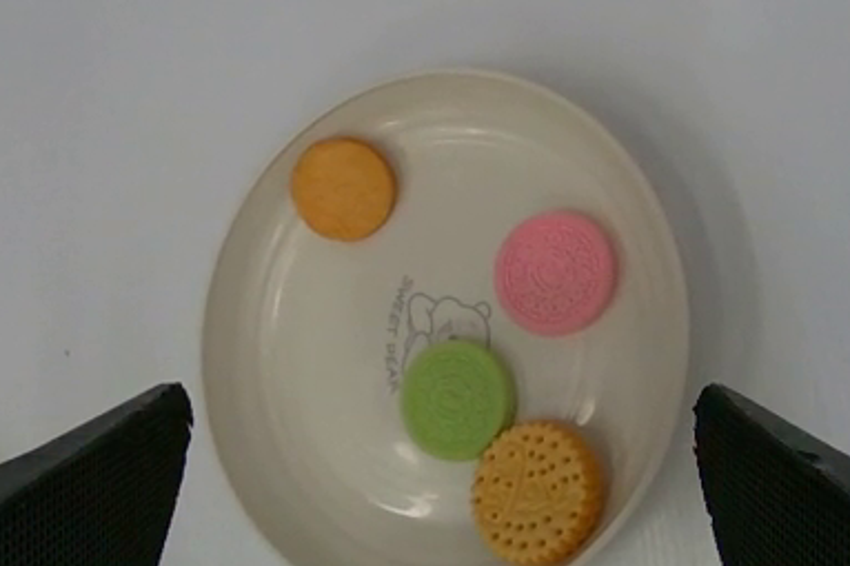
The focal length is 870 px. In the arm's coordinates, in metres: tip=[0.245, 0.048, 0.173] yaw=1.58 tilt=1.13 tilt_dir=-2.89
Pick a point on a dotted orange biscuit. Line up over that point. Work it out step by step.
Dotted orange biscuit: at (538, 489)
Spot straight below the gripper: (651, 423)
Error right in the image ≈ -0.036 m
Error up in the image ≈ -0.021 m
Image right, in the arm's axes = (cos(yaw), sin(yaw)) = (cos(1.58), sin(1.58)) = (-0.009, 1.000)
Image up, in the arm's axes = (-sin(yaw), cos(yaw)) = (-1.000, -0.009)
Move = error right · image right + error up · image up = -0.036 · (-0.009, 1.000) + (-0.021) · (-1.000, -0.009) = (0.021, -0.036) m
Target = tip + move = (0.245, 0.048) + (0.021, -0.036) = (0.266, 0.012) m
Length of the move = √(0.021² + (-0.036)²) = 0.042 m
Lined up before moving (within 0.02 m)? 0.042 ≥ 0.02, so no
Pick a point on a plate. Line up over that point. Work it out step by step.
Plate: at (316, 322)
Spot straight below the gripper: (651, 423)
Error right in the image ≈ -0.136 m
Error up in the image ≈ 0.042 m
Image right, in the arm's axes = (cos(yaw), sin(yaw)) = (cos(1.58), sin(1.58)) = (-0.009, 1.000)
Image up, in the arm's axes = (-sin(yaw), cos(yaw)) = (-1.000, -0.009)
Move = error right · image right + error up · image up = -0.136 · (-0.009, 1.000) + 0.042 · (-1.000, -0.009) = (-0.041, -0.136) m
Target = tip + move = (0.245, 0.048) + (-0.041, -0.136) = (0.204, -0.088) m
Length of the move = √((-0.041)² + (-0.136)²) = 0.142 m
Lined up before moving (within 0.02 m)? 0.142 ≥ 0.02, so no
